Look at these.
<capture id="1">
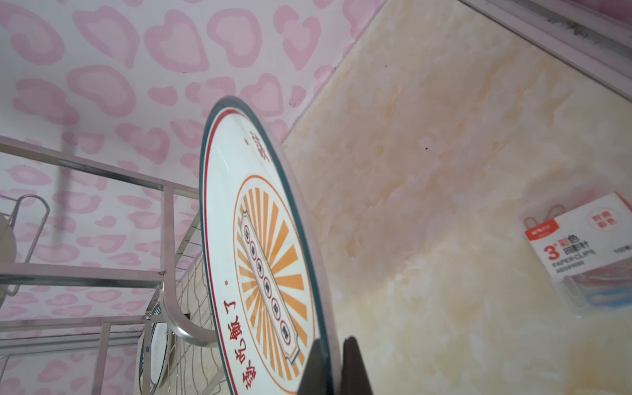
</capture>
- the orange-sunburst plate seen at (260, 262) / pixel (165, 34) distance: 339 mm
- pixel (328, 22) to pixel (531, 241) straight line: 372 mm
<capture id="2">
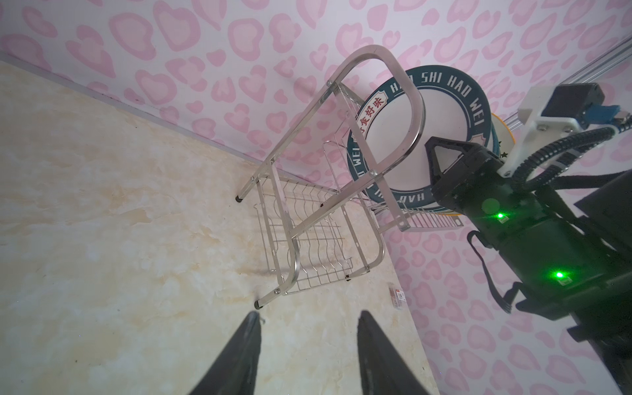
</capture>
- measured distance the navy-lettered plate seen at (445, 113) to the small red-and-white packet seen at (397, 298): 629 mm
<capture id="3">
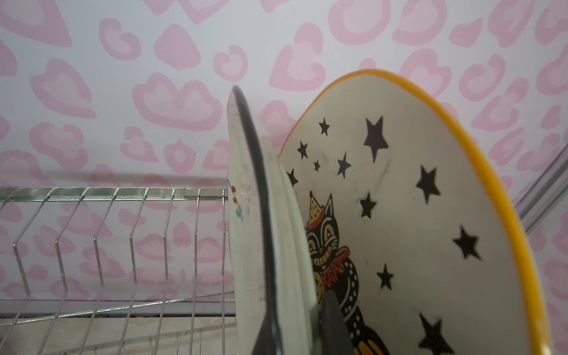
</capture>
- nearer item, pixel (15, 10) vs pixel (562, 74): pixel (15, 10)
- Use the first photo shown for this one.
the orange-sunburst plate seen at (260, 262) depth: 168 mm
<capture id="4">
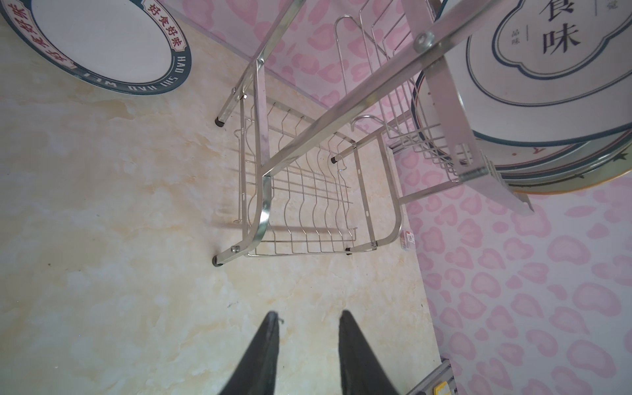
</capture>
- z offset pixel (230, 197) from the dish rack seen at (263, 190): 136 mm
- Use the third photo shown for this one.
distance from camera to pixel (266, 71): 298 mm
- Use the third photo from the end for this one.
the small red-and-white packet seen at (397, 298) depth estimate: 754 mm
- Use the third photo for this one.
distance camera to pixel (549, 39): 286 mm
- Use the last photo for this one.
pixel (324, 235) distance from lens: 496 mm
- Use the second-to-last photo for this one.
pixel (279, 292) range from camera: 75 mm
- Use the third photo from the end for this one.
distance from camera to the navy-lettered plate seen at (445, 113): 310 mm
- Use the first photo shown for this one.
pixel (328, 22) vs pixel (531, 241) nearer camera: pixel (531, 241)
